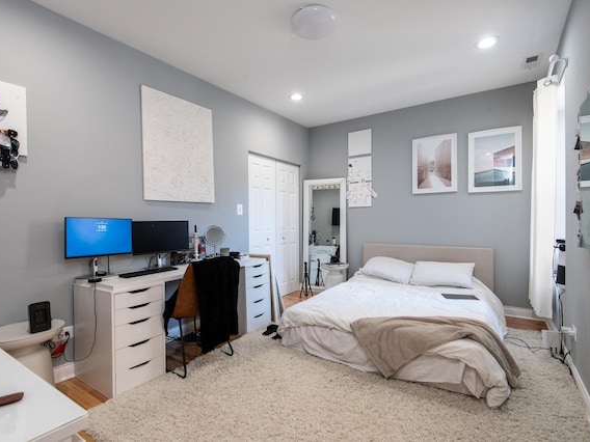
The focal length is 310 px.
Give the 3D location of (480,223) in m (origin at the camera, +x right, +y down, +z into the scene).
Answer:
(2.43, 0.03, 3.97)

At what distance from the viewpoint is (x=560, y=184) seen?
3070 mm

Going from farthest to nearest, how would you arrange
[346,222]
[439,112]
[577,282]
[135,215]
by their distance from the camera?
[346,222] → [439,112] → [135,215] → [577,282]

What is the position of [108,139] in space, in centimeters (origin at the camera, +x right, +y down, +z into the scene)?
(-165, -72, 275)

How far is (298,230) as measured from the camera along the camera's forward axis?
5297 mm

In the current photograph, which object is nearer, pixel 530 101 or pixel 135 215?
pixel 135 215

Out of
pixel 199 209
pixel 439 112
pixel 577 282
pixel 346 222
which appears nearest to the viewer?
pixel 577 282

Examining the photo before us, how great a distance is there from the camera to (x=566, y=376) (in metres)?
2.30

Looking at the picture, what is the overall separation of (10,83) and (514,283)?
17.5ft

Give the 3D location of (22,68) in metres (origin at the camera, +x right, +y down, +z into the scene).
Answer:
(-2.01, -1.12, 2.29)

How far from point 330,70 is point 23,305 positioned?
347 centimetres

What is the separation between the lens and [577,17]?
2.16 meters

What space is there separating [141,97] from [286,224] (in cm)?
275

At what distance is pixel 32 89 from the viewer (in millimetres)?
2340

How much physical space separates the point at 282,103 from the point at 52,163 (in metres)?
2.84

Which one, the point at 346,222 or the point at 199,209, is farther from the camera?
the point at 346,222

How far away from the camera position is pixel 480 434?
1.73m

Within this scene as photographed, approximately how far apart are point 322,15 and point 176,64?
1698mm

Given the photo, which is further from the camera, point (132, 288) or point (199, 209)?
point (199, 209)

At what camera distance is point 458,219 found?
4.10 m

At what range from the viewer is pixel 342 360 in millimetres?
2593

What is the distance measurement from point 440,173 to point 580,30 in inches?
88.2

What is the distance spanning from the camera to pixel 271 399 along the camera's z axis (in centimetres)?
211
